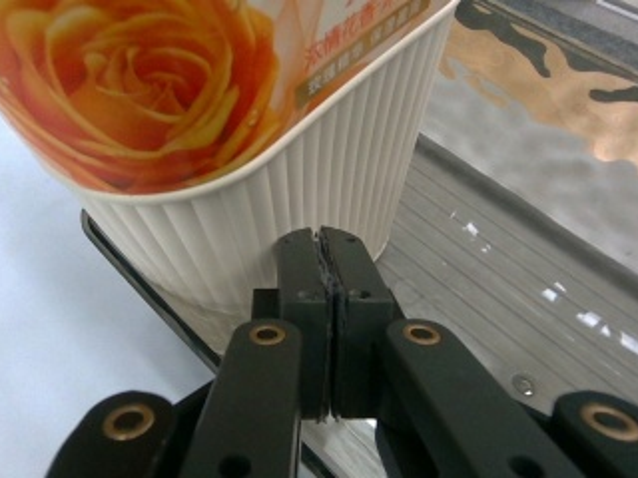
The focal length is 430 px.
How far is point (517, 96) from me, looking through this camera?
A. 345 millimeters
B. 177 millimeters
-> B. 177 millimeters
Determine whether point (445, 257) is positioned at a distance of less than 420 millimeters from the camera.
A. No
B. Yes
-> B. Yes
So how far is point (427, 257) from point (517, 96)?
A. 34 millimeters
B. 74 millimeters
C. 16 millimeters
-> B. 74 millimeters
What distance separates point (447, 311) from the camera?
A. 185 millimeters
B. 269 millimeters
-> A. 185 millimeters
Guess how far point (471, 136) is from the lens.
A. 96 millimeters
B. 207 millimeters
C. 44 millimeters
D. 448 millimeters
-> B. 207 millimeters
Tell me the distance between point (487, 78) and point (471, 136).
A. 8 millimeters
B. 31 millimeters
C. 12 millimeters
D. 20 millimeters
-> B. 31 millimeters
